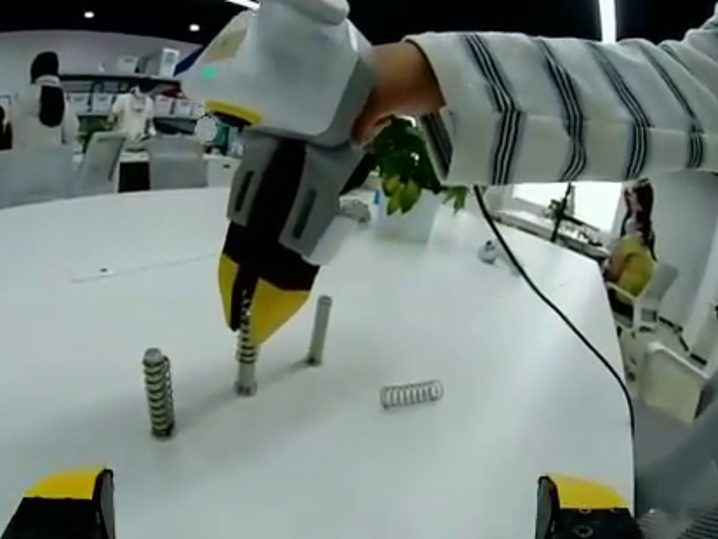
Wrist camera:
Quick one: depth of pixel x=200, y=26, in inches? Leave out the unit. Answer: 184.2
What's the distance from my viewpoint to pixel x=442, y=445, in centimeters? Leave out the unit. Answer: 23.2
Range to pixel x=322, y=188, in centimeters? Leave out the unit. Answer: 18.5
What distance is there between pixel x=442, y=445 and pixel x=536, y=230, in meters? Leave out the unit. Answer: 3.477
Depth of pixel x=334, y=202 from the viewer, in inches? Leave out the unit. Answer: 7.2
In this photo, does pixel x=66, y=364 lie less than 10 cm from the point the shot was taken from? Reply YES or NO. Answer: NO
